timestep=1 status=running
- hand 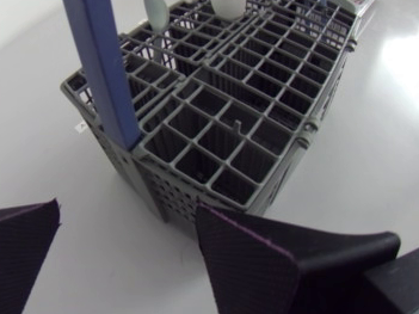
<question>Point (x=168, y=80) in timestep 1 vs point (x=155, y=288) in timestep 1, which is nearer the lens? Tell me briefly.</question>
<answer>Point (x=168, y=80) in timestep 1 is nearer.</answer>
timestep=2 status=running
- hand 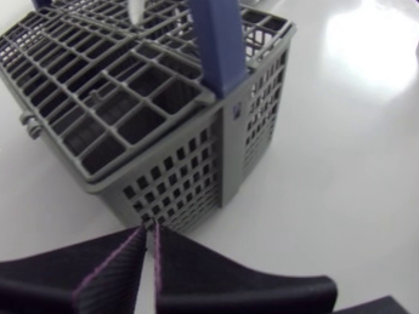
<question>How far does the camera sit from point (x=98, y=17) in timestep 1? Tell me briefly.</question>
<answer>Maybe 7.6 cm.</answer>
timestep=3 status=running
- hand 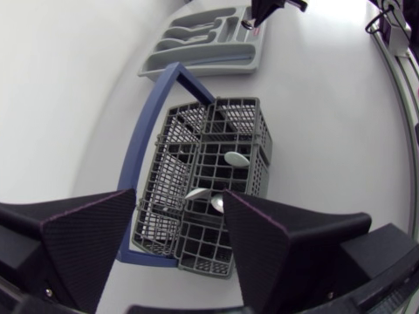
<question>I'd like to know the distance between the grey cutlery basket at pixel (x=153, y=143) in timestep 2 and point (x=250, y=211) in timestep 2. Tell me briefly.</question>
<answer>roughly 12.3 cm</answer>
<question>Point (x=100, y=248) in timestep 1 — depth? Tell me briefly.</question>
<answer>It's 21.7 cm away.</answer>
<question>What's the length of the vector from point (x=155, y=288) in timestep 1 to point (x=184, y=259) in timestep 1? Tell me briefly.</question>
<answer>Straight line: 3.4 cm.</answer>
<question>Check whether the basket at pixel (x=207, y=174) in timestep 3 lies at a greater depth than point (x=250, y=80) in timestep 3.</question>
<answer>No.</answer>
